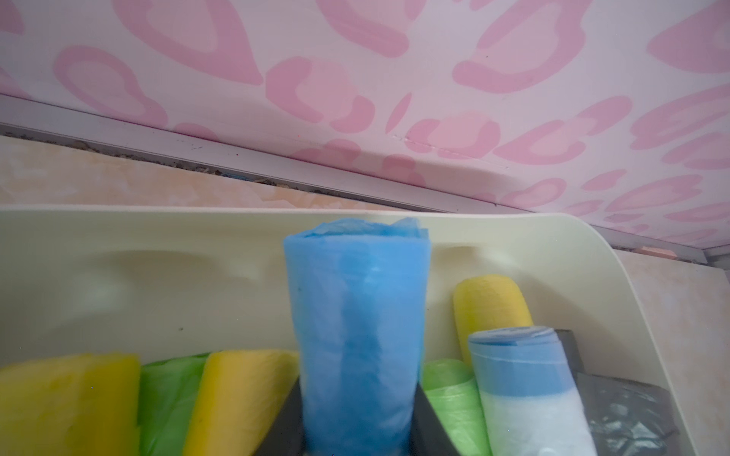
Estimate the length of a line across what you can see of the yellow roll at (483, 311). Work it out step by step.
Real span ≈ 5.0 cm
Edge pixels: (457, 329), (519, 289)
Apparent span = √((519 - 457)² + (329 - 289)²) = 74 px
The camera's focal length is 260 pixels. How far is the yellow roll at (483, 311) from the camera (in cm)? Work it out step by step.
Distance from the camera = focal length · real span / apparent span = 260 · 5.0 / 74 = 17.6 cm
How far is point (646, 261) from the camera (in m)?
0.324
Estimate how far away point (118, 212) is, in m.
0.092
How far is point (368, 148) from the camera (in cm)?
21.4
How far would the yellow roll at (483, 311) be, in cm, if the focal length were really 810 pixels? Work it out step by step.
Distance from the camera = focal length · real span / apparent span = 810 · 5.0 / 74 = 54.7 cm
